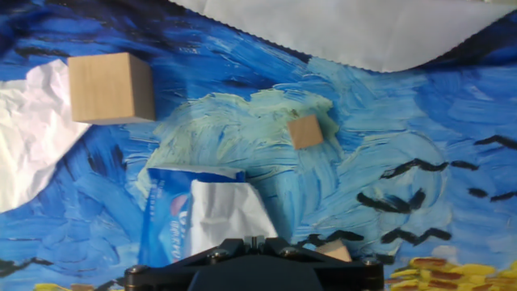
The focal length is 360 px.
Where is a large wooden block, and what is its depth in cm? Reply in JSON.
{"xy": [111, 87], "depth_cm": 33.9}
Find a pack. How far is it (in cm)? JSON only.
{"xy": [164, 222], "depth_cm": 34.4}
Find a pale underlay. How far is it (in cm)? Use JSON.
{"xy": [355, 32], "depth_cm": 38.6}
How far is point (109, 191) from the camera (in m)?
0.40
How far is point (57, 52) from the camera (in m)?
0.40
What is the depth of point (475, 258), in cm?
38.4
